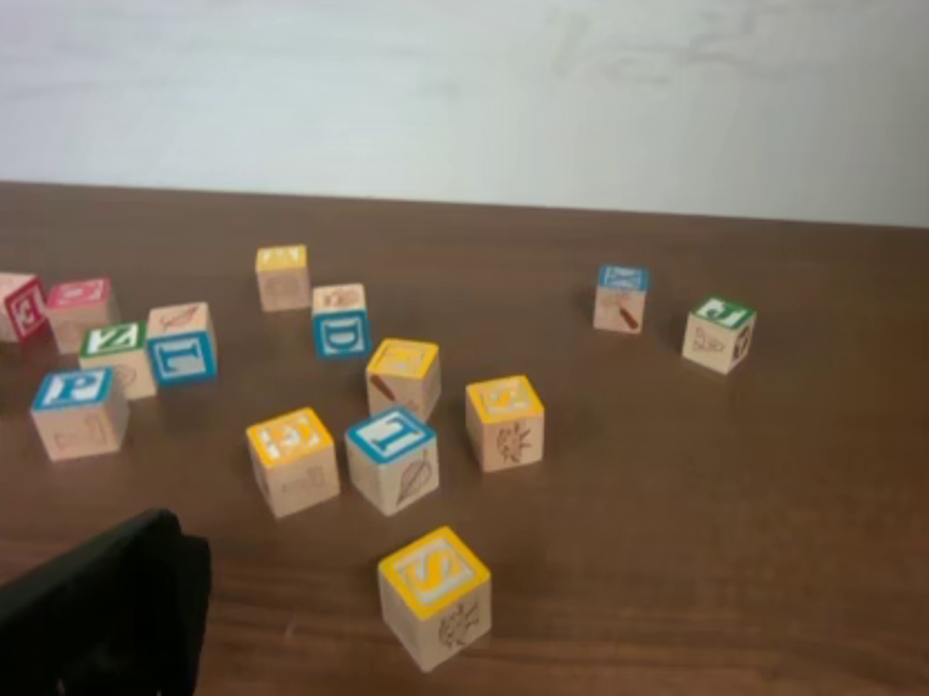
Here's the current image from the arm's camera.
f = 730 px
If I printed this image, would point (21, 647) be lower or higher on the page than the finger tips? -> Lower
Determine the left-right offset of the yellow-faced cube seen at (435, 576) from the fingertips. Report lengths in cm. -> 3.8 left
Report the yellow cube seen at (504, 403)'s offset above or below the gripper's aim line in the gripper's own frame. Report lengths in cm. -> 12.1 down
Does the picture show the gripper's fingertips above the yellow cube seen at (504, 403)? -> No
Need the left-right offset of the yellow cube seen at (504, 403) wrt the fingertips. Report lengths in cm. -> 1.8 left
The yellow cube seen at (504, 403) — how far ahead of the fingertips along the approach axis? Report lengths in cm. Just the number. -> 22.0
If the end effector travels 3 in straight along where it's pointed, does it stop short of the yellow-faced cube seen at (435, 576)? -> Yes
